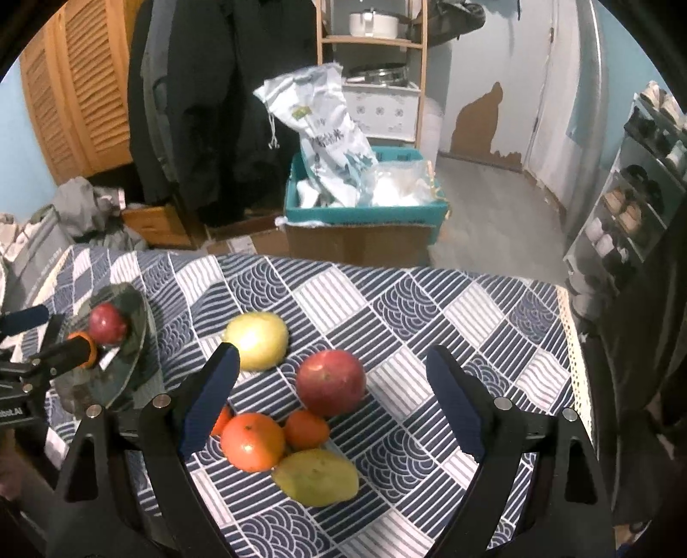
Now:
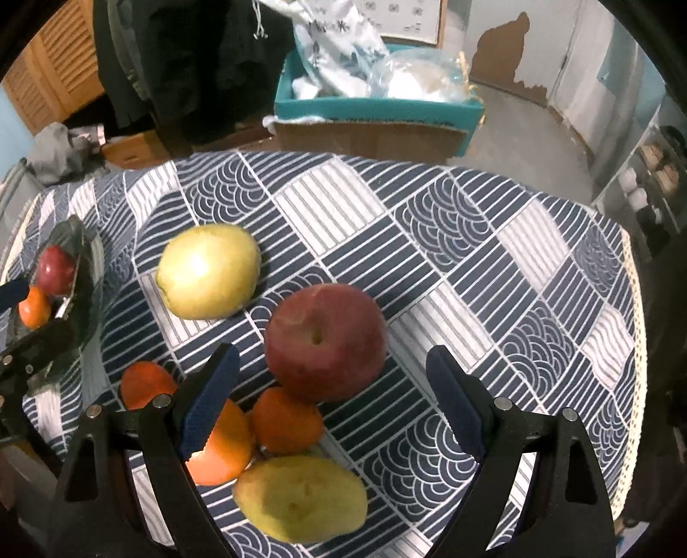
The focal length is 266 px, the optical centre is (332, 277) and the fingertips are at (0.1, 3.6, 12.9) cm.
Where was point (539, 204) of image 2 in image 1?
[478, 285]
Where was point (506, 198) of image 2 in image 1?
[451, 286]
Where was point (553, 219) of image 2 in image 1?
[490, 295]
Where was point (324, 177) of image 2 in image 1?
[326, 280]
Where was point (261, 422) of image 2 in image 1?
[292, 429]
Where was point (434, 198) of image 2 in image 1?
[399, 293]
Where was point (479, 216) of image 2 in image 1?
[430, 301]
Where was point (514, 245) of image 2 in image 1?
[456, 318]
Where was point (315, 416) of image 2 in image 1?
[325, 426]
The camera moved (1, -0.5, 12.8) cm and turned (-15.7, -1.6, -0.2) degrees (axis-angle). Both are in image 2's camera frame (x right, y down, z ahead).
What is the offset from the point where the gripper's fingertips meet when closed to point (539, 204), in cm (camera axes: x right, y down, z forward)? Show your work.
Same point in image 1: (478, 285)
Lens distortion: too large to triangulate
Estimated depth ≈ 20.6 cm
Right of the camera ≈ 21.7 cm
Down from the camera ≈ -7.7 cm
Offset = (right, down, depth) - fingertips = (21.7, -7.7, 20.6) - (0.1, 3.6, 12.9) = (21.6, -11.3, 7.7) cm
Would the fingertips close on that exact spot? no
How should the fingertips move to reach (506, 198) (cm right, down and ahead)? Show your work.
Same point in image 1: (451, 286)
Lens distortion: too large to triangulate
Estimated depth ≈ 21.4 cm
Right of the camera ≈ 17.3 cm
Down from the camera ≈ -7.9 cm
Offset = (right, down, depth) - fingertips = (17.3, -7.9, 21.4) - (0.1, 3.6, 12.9) = (17.2, -11.5, 8.5) cm
Would the fingertips close on that exact spot? no
